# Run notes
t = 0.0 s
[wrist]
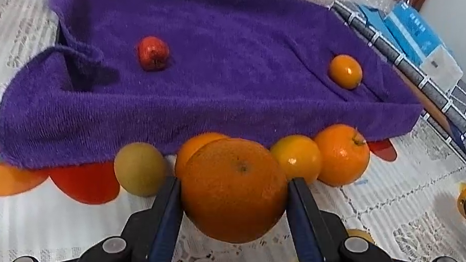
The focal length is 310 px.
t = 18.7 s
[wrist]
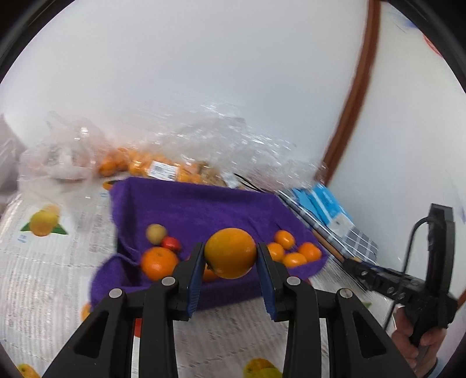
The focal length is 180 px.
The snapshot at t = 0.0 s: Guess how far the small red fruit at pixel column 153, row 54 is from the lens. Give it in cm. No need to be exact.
21
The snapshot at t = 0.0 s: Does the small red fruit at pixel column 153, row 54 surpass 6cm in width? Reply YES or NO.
NO
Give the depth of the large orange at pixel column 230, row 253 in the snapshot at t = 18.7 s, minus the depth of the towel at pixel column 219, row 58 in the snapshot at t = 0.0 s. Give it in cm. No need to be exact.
-17
